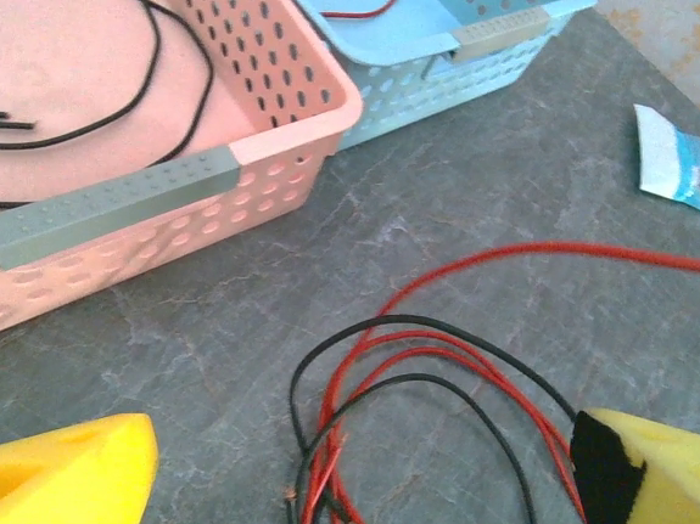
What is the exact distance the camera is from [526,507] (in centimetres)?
22.3

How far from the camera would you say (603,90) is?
1.320ft

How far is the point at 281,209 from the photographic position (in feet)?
0.831

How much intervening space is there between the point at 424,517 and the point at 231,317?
12.5cm

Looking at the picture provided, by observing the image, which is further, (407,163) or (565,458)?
(407,163)

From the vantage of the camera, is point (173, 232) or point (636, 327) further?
point (636, 327)

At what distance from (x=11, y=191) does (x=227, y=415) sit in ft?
0.483

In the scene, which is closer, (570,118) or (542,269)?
(542,269)

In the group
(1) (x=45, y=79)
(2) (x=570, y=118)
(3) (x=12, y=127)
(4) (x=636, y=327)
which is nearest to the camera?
(3) (x=12, y=127)

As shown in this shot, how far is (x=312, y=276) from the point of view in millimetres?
251

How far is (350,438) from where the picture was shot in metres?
0.218

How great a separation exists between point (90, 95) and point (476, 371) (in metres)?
0.256

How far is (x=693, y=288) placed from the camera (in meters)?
0.320

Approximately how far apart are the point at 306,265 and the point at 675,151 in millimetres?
304

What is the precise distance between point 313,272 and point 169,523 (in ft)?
0.417

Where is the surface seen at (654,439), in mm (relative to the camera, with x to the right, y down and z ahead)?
(48, 28, 75)

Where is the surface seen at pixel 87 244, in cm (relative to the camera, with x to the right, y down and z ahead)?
(-9.4, -0.6, 17.1)

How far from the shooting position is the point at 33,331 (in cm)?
20.5

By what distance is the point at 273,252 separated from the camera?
0.251 m

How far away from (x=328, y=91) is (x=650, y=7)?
458mm

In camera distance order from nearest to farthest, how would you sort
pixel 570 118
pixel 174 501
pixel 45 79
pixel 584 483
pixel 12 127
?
1. pixel 584 483
2. pixel 174 501
3. pixel 12 127
4. pixel 45 79
5. pixel 570 118

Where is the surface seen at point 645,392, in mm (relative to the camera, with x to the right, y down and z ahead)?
(170, 75, 271)

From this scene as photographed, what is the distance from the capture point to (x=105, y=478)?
0.260ft
